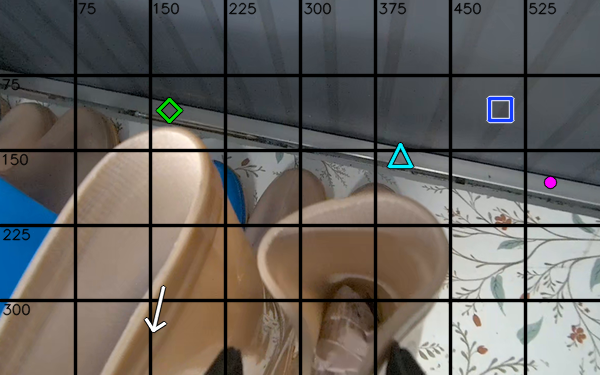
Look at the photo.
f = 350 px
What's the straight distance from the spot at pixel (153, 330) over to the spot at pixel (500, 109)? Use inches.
approximately 13.0 inches
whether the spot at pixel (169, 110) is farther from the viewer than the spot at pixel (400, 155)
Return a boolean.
true
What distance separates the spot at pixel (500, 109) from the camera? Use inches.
approximately 12.4 inches
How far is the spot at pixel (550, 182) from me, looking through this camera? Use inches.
approximately 14.5 inches
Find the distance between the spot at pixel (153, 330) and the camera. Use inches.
approximately 4.1 inches
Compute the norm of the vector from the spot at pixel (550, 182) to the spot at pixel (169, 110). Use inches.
approximately 18.5 inches
